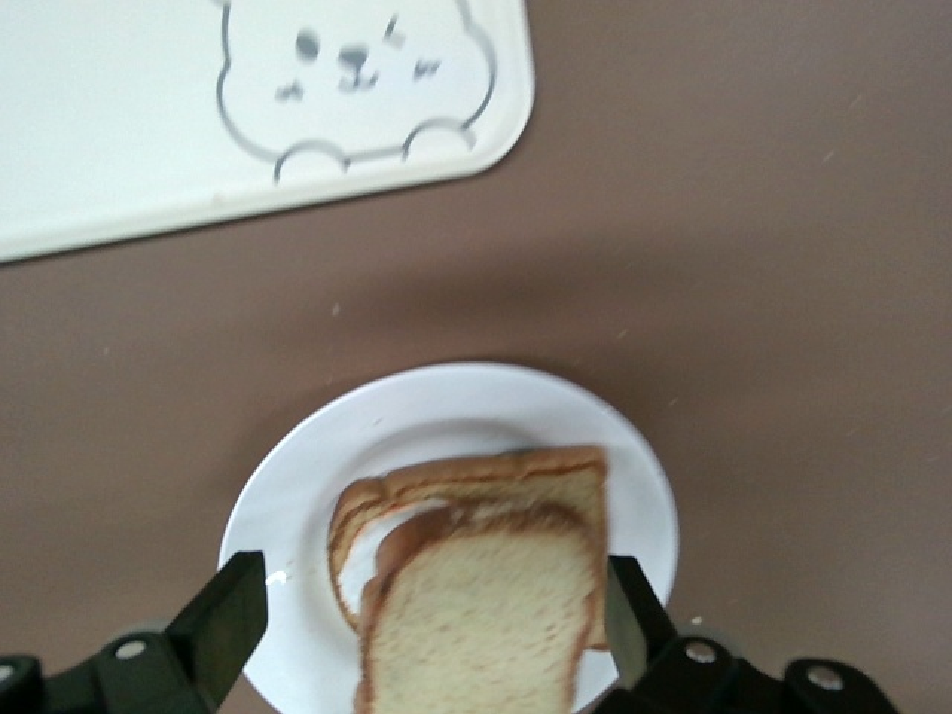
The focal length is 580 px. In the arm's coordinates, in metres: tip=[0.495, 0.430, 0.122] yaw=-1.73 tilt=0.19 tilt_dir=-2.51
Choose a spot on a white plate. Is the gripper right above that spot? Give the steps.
White plate: pixel (444, 409)
Spot straight below the gripper: (421, 428)
Offset right in the picture ≈ 0.012 m
Offset up in the picture ≈ 0.010 m
Picture right, in the arm's axes = (cos(yaw), sin(yaw)) = (cos(-1.73), sin(-1.73)) = (-0.159, -0.987)
Picture up, in the arm's axes = (-sin(yaw), cos(yaw)) = (0.987, -0.159)
Move = offset right × picture right + offset up × picture up = 0.012 × (-0.159, -0.987) + 0.010 × (0.987, -0.159) = (0.008, -0.013) m
New position = tip + move = (0.495, 0.430) + (0.008, -0.013) = (0.503, 0.417) m
Distance to move = √(0.008² + (-0.013)²) = 0.015 m
Lined up (within 0.02 m)? 0.015 < 0.02, so yes
